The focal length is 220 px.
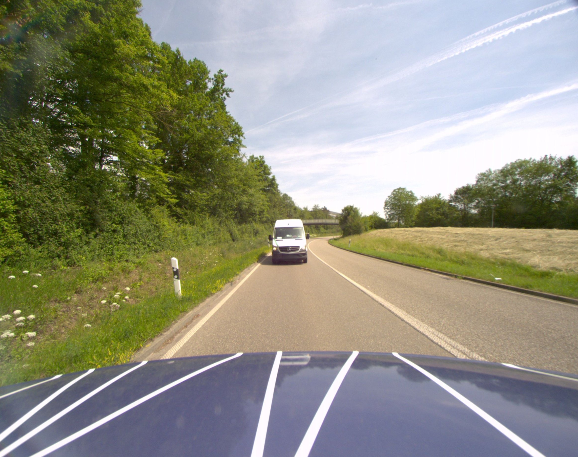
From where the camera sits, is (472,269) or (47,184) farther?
(472,269)

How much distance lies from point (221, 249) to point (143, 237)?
7.82 metres

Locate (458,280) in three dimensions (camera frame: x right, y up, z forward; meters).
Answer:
(5.73, -1.77, 7.80)

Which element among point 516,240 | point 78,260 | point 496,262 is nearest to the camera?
point 78,260

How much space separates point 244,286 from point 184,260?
4.67 m

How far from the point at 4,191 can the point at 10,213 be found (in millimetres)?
825

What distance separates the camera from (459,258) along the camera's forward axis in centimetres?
1076

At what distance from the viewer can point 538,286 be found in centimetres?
618

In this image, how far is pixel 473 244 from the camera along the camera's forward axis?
15143 millimetres

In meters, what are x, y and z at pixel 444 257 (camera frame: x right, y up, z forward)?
(8.35, -1.58, 12.42)

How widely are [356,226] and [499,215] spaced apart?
23088mm

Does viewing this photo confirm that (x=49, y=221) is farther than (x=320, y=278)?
No

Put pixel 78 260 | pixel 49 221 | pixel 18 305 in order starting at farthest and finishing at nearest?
1. pixel 78 260
2. pixel 49 221
3. pixel 18 305

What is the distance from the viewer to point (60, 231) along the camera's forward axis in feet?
18.6

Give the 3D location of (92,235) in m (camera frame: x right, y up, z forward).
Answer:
(-6.16, -0.24, 6.77)

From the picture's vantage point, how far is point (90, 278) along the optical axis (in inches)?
225

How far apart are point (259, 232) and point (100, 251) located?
84.0 feet

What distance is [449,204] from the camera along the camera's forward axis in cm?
5306

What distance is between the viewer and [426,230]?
983 inches

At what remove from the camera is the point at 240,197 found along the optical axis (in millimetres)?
29261

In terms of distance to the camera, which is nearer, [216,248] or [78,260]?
[78,260]

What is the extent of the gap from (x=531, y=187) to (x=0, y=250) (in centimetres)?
5210

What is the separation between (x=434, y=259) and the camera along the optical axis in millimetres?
12865
